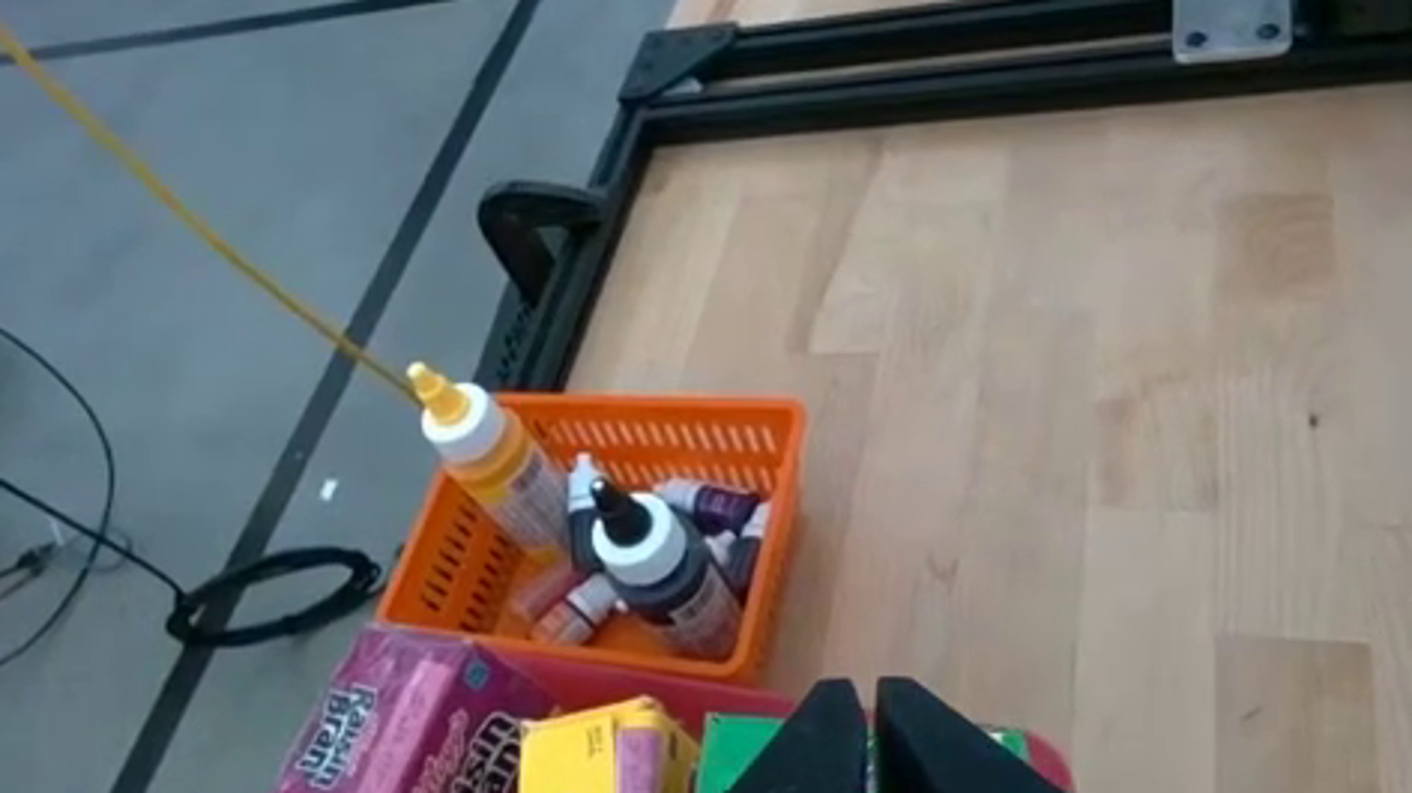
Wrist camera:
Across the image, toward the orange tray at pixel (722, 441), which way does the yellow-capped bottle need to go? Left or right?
right
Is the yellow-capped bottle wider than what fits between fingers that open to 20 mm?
yes
